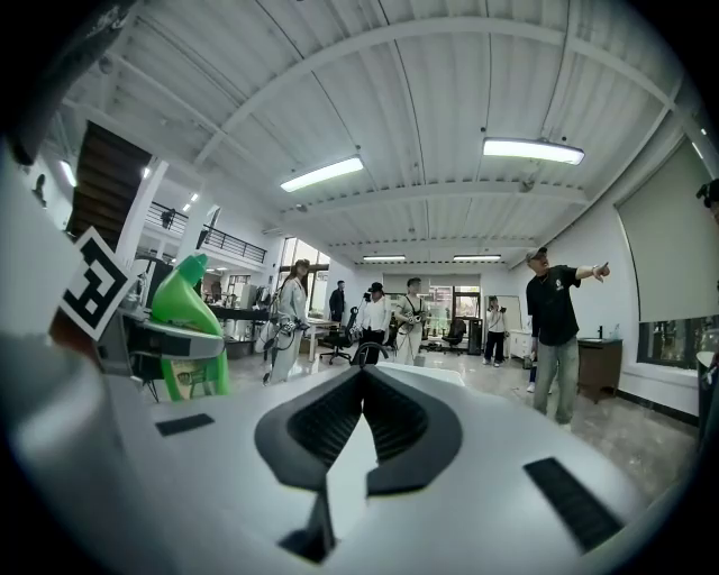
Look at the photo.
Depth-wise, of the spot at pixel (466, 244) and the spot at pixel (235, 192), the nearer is the spot at pixel (235, 192).
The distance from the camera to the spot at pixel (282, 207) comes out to 3.13 m.
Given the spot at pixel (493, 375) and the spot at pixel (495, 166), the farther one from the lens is the spot at pixel (493, 375).
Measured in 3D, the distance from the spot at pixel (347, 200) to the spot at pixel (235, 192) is 1.96 m.
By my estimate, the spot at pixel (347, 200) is 2.70 m from the camera.
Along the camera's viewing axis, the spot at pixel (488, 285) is 4.53 m out.
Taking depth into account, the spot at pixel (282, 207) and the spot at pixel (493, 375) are 5.43 m apart.
